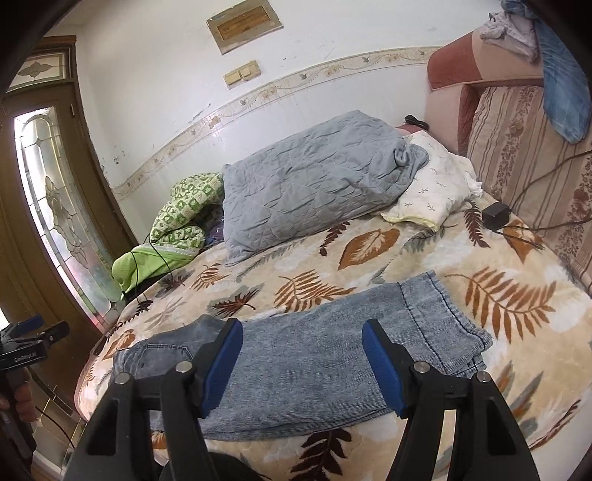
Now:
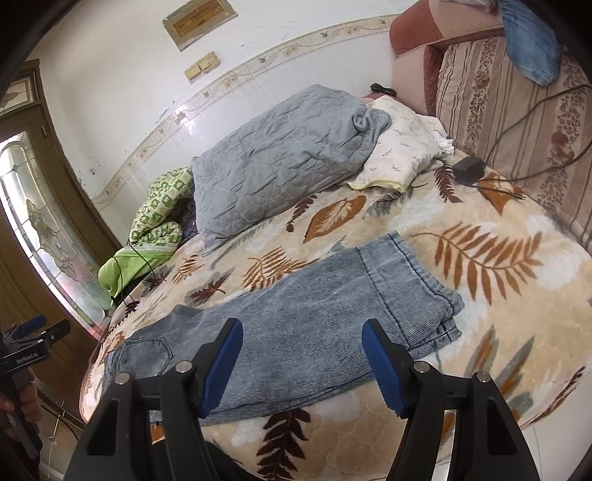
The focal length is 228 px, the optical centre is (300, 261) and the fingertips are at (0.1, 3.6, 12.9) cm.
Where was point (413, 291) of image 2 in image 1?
[448, 328]
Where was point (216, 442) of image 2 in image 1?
[243, 457]
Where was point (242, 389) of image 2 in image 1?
[285, 409]
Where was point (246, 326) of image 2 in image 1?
[285, 346]
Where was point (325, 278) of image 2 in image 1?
[368, 309]
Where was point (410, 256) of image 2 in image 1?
[445, 296]
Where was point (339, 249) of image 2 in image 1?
[381, 282]
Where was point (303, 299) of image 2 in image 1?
[347, 327]
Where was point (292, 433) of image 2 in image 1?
[332, 452]
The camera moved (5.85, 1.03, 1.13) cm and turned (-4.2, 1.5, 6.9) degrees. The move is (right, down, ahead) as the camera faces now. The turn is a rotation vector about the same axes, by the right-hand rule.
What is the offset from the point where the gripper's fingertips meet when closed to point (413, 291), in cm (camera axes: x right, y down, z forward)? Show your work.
Same point in image 1: (448, 328)
Lens distortion: too large to triangulate
Depth ≈ 22.0 cm
Right of the camera ≈ 12.1 cm
Down from the camera ≈ 3.2 cm
From the fingertips = (right, down, depth) − fingertips = (12.1, 3.2, 22.0) − (0.1, 3.6, 12.9) = (12.0, -0.4, 9.1) cm
Between the fingers? no
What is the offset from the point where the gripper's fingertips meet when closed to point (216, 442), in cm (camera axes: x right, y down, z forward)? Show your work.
Same point in image 1: (243, 457)
Lens distortion: too large to triangulate
Depth ≈ 19.9 cm
Right of the camera ≈ -10.3 cm
Down from the camera ≈ 22.3 cm
From the fingertips = (right, down, depth) − fingertips = (-10.3, 22.3, 19.9) − (0.1, 3.6, 12.9) = (-10.4, 18.7, 7.0) cm
Between the fingers? no
